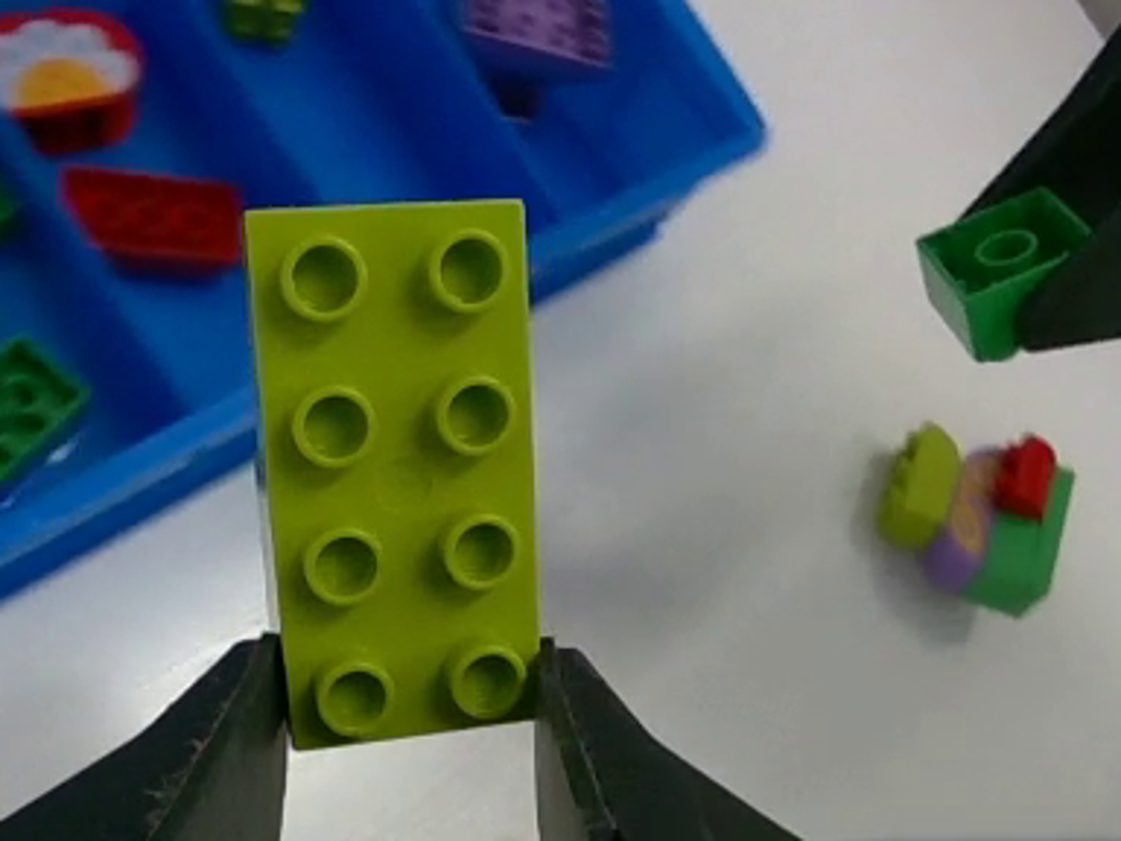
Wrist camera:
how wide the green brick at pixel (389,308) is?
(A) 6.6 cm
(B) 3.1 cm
B

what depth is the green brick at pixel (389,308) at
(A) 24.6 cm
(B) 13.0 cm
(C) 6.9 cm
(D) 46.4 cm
B

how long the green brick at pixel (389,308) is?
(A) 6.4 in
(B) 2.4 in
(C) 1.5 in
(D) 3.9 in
B

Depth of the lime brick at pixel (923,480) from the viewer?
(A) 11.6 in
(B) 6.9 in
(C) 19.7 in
C

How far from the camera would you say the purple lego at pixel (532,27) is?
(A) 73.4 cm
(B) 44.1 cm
B

